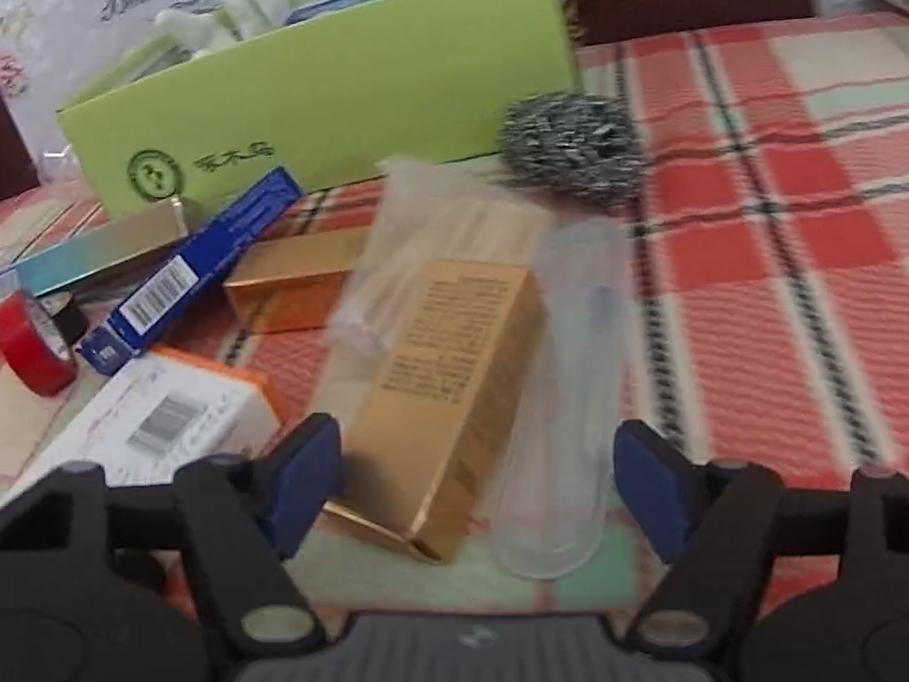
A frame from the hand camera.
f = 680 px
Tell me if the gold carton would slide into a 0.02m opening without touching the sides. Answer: no
